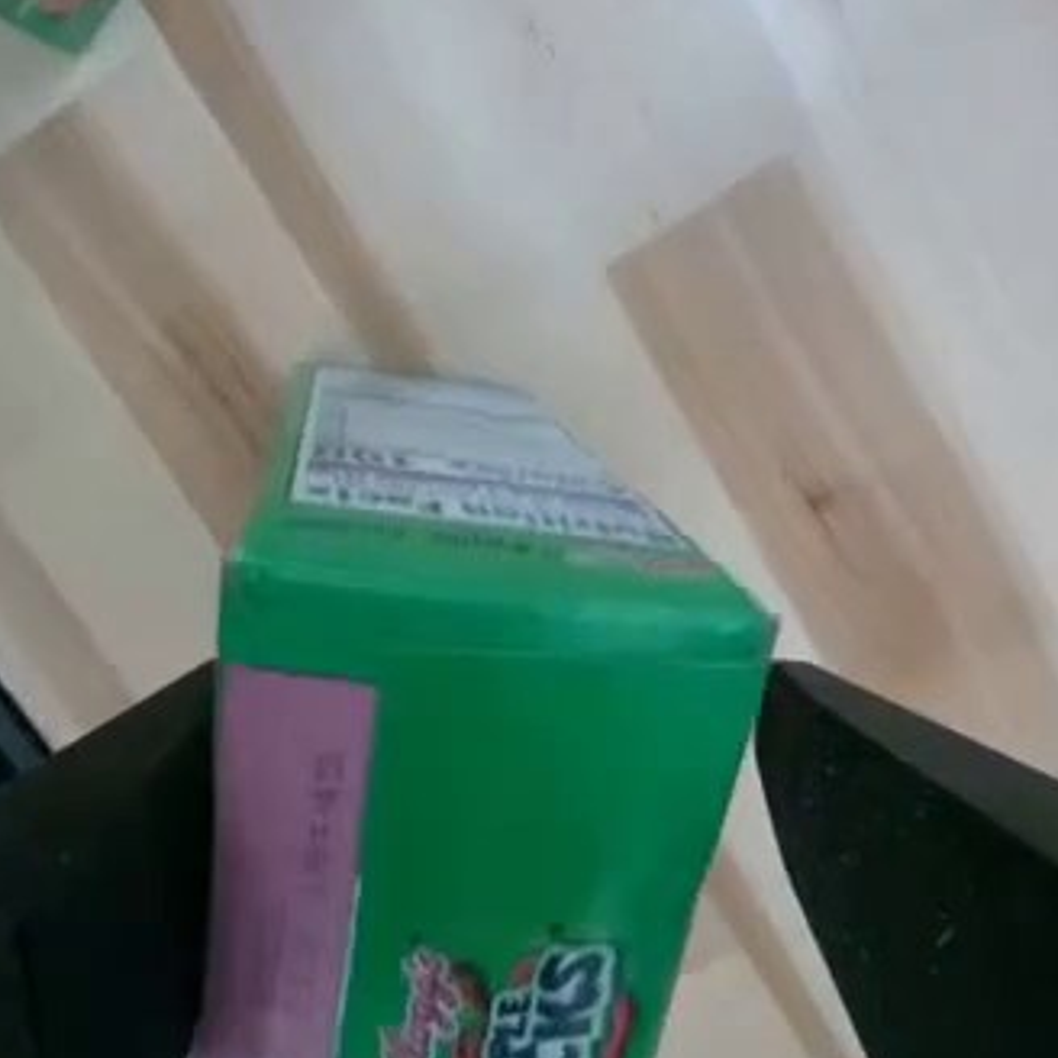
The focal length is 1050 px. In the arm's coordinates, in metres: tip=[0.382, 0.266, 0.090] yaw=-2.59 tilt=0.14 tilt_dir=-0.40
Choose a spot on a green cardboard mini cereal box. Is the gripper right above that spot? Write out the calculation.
Green cardboard mini cereal box: at (482, 782)
Going straight down, the gripper lands at: (513, 706)
Gap right in the picture: about -0.002 m
Gap up in the picture: about 0.007 m, ignoring height (the point only appears below the landing spot because of the viewpoint)
Picture right, in the arm's axes = (cos(yaw), sin(yaw)) = (cos(-2.59), sin(-2.59)) = (-0.852, -0.524)
Picture up, in the arm's axes = (-sin(yaw), cos(yaw)) = (0.524, -0.852)
Move = gap right * picture right + gap up * picture up = -0.002 * (-0.852, -0.524) + 0.007 * (0.524, -0.852) = (0.005, -0.005) m
Goal = tip + move = (0.382, 0.266) + (0.005, -0.005) = (0.387, 0.261) m
Length of the move = sqrt(0.005^2 + (-0.005)^2) = 0.007 m
Lined up (within 0.02 m)? 0.007 < 0.02, so yes
